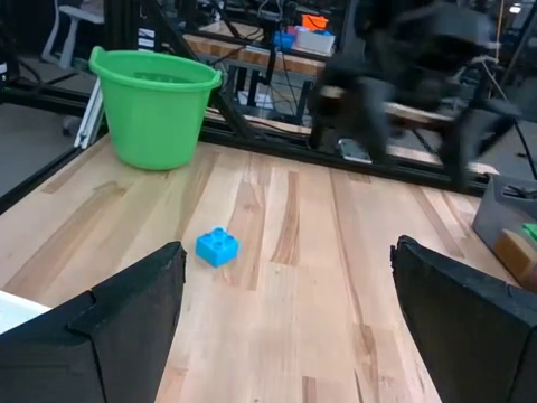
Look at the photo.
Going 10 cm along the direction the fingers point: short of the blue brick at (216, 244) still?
yes
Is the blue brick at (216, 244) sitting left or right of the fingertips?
left
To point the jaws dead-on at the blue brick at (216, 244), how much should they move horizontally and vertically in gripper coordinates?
5.5 cm left; 11.6 cm down
